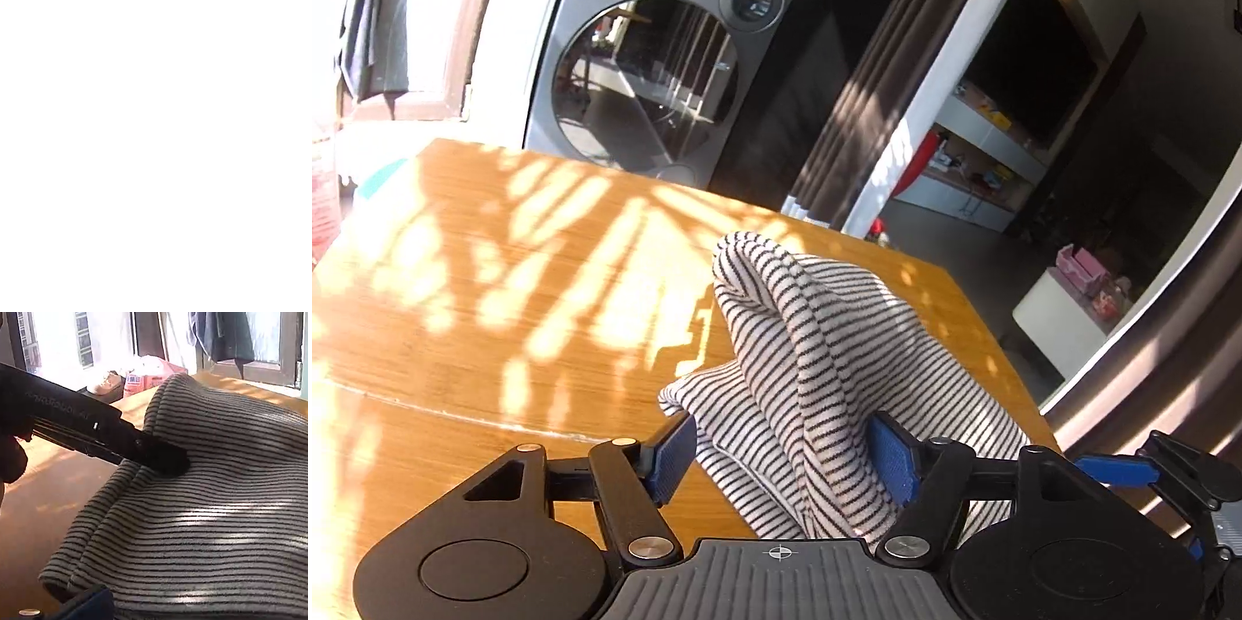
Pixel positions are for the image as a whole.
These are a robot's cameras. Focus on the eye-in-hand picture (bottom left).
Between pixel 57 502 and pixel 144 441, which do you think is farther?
pixel 57 502

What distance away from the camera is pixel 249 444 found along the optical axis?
23.5 cm

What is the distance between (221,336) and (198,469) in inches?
51.85

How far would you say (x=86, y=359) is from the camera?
161.7cm

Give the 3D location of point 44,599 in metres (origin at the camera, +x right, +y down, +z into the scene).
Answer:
(-0.080, 0.090, 0.254)

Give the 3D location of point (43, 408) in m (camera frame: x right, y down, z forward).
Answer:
(-0.057, -0.029, 0.192)

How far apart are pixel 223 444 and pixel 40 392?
115 millimetres

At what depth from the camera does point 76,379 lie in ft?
5.032

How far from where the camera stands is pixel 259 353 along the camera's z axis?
143.8cm

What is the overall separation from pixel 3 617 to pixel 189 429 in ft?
0.592

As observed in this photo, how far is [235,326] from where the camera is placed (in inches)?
56.80

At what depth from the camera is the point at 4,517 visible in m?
0.348

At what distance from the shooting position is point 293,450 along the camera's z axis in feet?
0.759

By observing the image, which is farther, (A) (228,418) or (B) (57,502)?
(B) (57,502)

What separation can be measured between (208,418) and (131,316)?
146.9cm

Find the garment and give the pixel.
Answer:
[234, 507]

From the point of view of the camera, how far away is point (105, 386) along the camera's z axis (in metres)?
1.418
